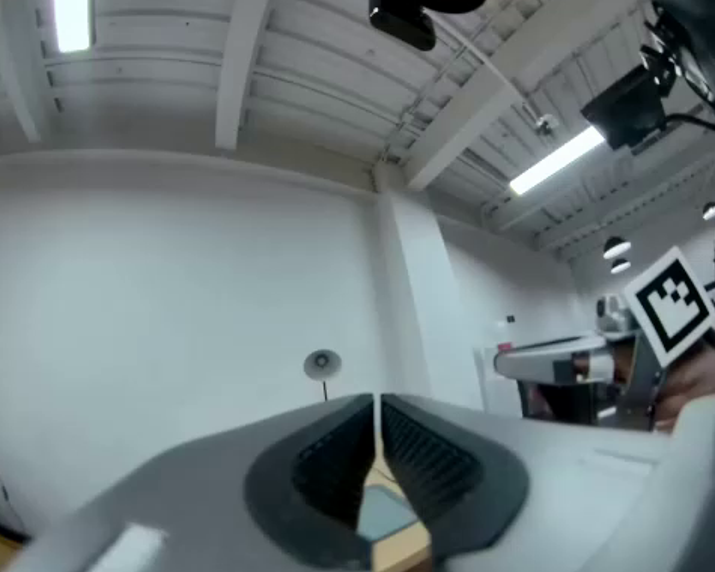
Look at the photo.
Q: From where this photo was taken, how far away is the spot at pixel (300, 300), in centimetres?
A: 133.3 cm
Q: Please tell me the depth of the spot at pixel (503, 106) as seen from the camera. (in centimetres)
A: 117.9 cm
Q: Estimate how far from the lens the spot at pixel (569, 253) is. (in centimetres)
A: 358.9 cm
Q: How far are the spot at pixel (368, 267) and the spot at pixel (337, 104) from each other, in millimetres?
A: 1252 mm
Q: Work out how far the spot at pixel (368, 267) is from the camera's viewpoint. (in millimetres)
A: 1659 mm
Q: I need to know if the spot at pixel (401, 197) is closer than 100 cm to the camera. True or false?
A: false
